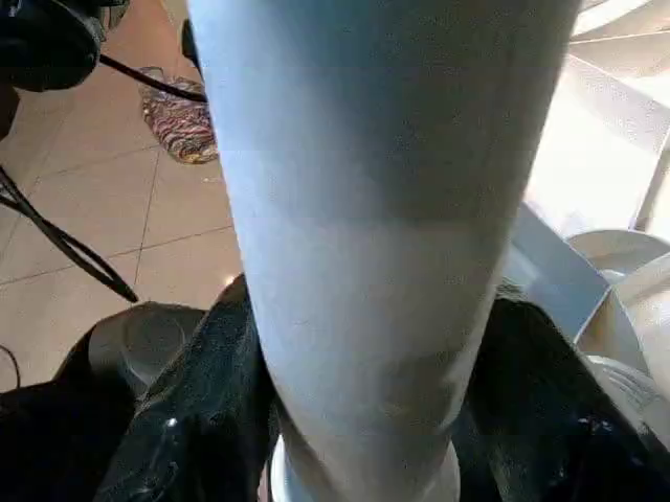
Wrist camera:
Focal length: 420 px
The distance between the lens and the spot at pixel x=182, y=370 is 2.6 in.
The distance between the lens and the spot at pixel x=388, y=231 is 1.9 in.
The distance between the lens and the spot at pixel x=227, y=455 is 2.4 in.
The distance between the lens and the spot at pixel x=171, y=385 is 2.5 in.
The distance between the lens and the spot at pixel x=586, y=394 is 2.4 in.
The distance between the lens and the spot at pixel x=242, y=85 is 1.8 in.
